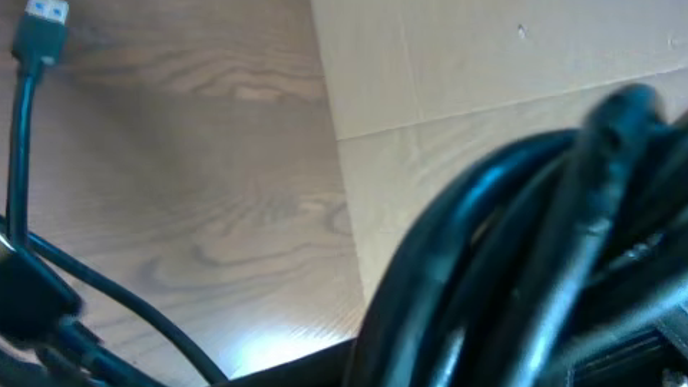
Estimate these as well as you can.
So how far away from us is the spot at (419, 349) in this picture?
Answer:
69 mm
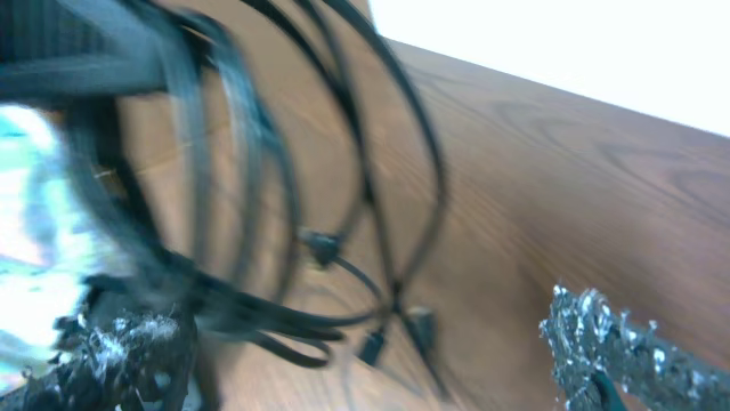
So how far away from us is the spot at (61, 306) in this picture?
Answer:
368 mm
